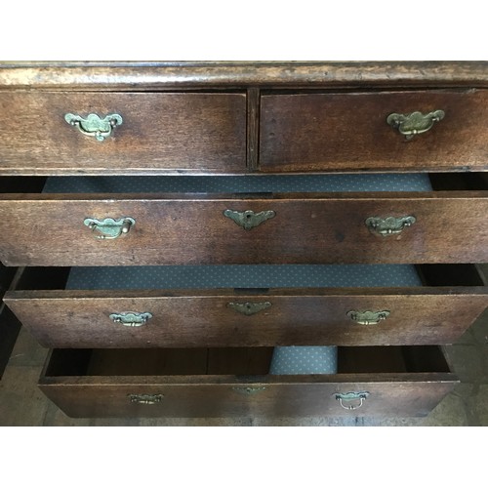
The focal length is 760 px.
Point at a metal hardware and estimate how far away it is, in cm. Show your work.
Pixel: (95, 124)
Edges: (64, 119), (121, 124)
Size in the image = √((121 - 64)² + (124 - 119)²) = 57 px
Real size ≈ 9.5 cm
Distance = focal length × real size / size in the image = 760 × 9.5 / 57 = 126.7 cm
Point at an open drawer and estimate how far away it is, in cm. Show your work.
Pixel: (244, 382)
Edges: (39, 382), (455, 382)
Size in the image = 455 - 39 = 416 px
Real size ≈ 96.0 cm
Distance = focal length × real size / size in the image = 760 × 96.0 / 416 = 175.4 cm
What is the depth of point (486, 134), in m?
1.294
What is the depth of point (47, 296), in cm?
150.4
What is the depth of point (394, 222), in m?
1.399
